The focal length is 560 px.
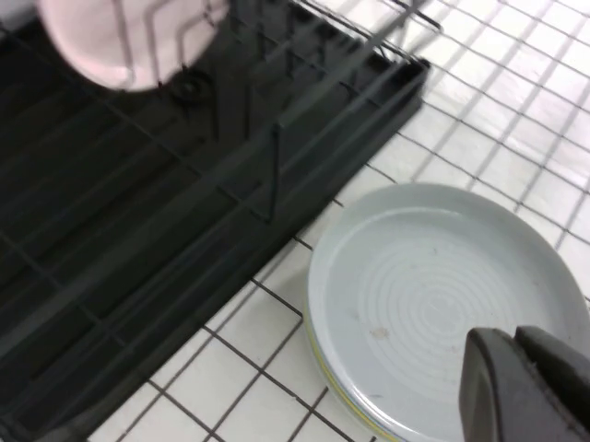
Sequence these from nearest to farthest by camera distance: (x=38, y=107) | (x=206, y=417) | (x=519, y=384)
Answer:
(x=519, y=384) < (x=206, y=417) < (x=38, y=107)

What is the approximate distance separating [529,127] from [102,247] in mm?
385

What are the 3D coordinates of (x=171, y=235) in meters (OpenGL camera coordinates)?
(-0.091, -0.007, -0.406)

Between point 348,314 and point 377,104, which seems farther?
point 377,104

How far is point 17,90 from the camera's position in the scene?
1.533ft

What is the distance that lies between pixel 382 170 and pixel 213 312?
190 millimetres

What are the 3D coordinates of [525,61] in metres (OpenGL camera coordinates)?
(0.230, 0.167, -0.571)

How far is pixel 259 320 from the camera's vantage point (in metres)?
0.40

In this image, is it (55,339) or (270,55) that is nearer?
(55,339)

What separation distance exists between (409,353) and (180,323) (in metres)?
0.15

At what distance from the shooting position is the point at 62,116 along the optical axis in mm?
456

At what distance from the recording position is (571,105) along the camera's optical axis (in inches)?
21.25

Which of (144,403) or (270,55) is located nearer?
(144,403)

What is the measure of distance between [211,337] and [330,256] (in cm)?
9.9

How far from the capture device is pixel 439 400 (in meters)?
0.34

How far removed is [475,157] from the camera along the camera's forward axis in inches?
19.40

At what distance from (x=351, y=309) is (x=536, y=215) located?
197mm

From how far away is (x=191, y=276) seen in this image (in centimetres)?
38.9

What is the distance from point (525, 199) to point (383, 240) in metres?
0.15

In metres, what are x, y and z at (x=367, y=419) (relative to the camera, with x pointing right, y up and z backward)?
(0.040, -0.111, -0.324)

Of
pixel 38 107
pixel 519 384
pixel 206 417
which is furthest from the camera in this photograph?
pixel 38 107

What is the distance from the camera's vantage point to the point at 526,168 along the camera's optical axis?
1.607 ft

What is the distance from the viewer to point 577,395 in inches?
3.50
